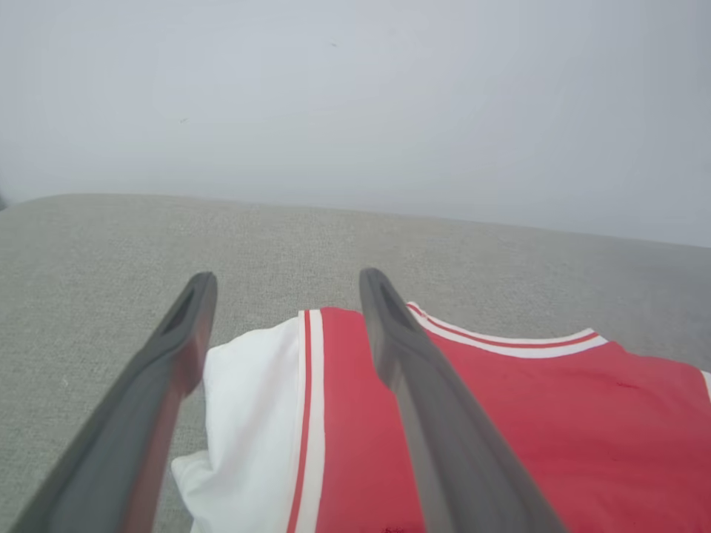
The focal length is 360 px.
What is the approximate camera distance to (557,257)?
421 millimetres

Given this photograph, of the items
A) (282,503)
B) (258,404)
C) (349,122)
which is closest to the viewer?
(282,503)

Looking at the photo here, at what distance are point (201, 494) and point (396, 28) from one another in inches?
20.98

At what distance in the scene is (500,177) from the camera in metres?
0.618

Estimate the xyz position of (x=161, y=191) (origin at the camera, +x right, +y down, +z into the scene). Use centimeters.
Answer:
(-32.4, -12.6, 56.8)

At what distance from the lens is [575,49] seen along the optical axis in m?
0.512

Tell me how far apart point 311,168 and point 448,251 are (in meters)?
0.282

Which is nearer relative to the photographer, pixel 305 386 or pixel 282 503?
pixel 282 503

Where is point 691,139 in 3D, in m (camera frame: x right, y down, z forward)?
(0.532, -0.202, 0.617)

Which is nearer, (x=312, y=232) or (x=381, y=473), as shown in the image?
(x=381, y=473)

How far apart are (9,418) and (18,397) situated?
0.014 m

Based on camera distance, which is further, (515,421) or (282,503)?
(515,421)

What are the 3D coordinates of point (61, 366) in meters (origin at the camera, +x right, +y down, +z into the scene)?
(-0.191, 0.066, 0.213)

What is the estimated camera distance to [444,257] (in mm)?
383

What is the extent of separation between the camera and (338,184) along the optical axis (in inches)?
23.47

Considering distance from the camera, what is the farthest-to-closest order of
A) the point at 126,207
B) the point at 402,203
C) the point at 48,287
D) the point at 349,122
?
the point at 402,203 → the point at 349,122 → the point at 126,207 → the point at 48,287

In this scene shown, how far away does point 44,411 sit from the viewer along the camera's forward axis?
0.190m

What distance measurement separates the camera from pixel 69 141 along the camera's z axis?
0.500 metres

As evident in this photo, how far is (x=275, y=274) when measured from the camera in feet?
1.035

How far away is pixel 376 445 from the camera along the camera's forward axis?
20.3 cm

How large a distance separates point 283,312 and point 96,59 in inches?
18.26

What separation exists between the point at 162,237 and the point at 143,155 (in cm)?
28.2

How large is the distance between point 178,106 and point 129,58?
8.6 centimetres
